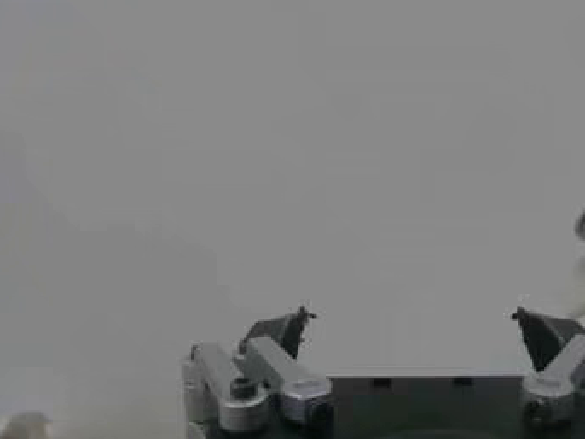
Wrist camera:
Query: Estimate how far from the lens point (57, 272) is. Use m. Round it.
Result: 0.69 meters
Query: whats closer to the camera point (573, 0) or point (91, 180)
Result: Point (573, 0)
Query: What's the distance between point (215, 12) and point (328, 24) in m? Round it.
Result: 0.12 meters
Query: How far away from the viewer does point (328, 24) sit in m? Round it.
Result: 0.58 meters
Query: How far is point (57, 272) from point (323, 190) in m? Round it.
Result: 0.32 meters
Query: Tell me the distance between the camera and point (323, 190). Use m. Round it.
Result: 0.61 meters
Query: What's the distance to point (215, 12) from the camera position in m? Round it.
Result: 0.60 meters
Query: Say the depth of point (492, 113). Use m. Round it.
Result: 0.56 meters
